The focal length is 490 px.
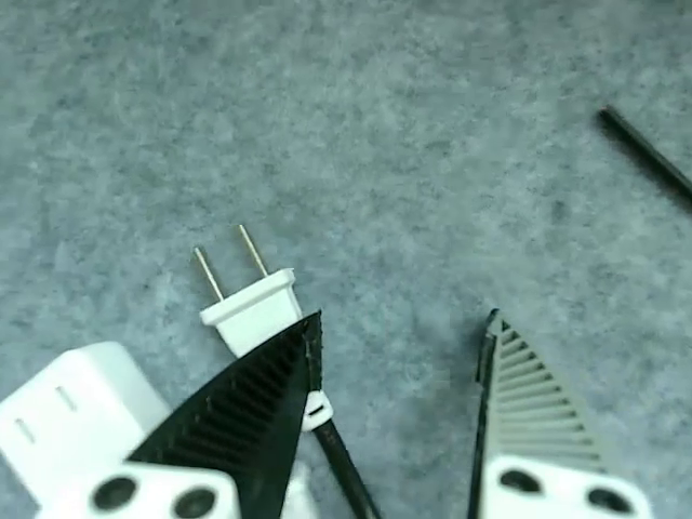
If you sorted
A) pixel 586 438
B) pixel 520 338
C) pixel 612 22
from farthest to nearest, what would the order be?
pixel 612 22
pixel 520 338
pixel 586 438

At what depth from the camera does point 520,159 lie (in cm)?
13.2

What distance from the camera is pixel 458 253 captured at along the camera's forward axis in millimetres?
130

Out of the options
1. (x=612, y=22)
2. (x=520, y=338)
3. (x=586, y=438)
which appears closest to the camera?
(x=586, y=438)

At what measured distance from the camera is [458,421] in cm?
12.6

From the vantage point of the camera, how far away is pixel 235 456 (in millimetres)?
84

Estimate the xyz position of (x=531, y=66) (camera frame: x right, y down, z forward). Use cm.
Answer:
(5.1, -5.3, 13.4)

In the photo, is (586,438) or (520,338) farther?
(520,338)

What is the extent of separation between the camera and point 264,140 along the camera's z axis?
136 millimetres

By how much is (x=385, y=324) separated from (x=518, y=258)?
0.129 ft

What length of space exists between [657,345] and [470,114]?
0.253ft

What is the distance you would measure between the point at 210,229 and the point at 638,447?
0.125 metres

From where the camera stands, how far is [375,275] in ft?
0.430

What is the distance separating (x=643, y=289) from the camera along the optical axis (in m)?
0.126

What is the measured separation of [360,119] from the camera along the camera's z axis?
0.135m

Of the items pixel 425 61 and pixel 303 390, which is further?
pixel 425 61

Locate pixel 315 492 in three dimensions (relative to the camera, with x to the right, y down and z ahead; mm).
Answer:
(-8, 60, 127)

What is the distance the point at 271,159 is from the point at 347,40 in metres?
0.040

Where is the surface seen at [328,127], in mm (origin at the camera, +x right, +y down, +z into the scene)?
(-5, -37, 136)

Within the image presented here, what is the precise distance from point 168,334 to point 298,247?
4.3 centimetres

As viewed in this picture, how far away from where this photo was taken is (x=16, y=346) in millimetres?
136

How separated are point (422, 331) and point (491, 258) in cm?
2.7
